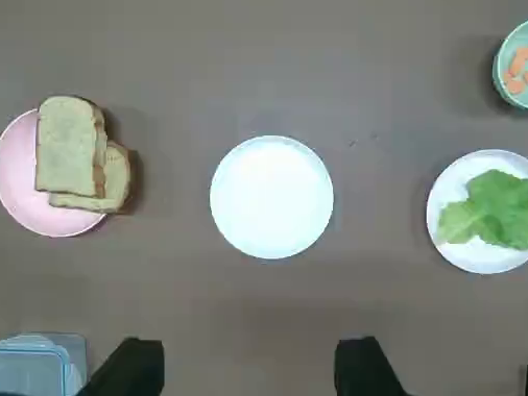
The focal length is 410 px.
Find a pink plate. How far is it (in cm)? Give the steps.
Position in the image: (17, 177)
Endpoints: (3, 132), (71, 236)
Size in pixels = √((71 − 3)² + (236 − 132)²) = 124 px
Real size ≈ 18.8 cm
Depth = focal length × real size ÷ size in pixels = 410 × 18.8 ÷ 124 = 62.2 cm
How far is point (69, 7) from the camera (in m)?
0.611
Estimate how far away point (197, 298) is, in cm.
64.7
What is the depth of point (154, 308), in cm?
65.3
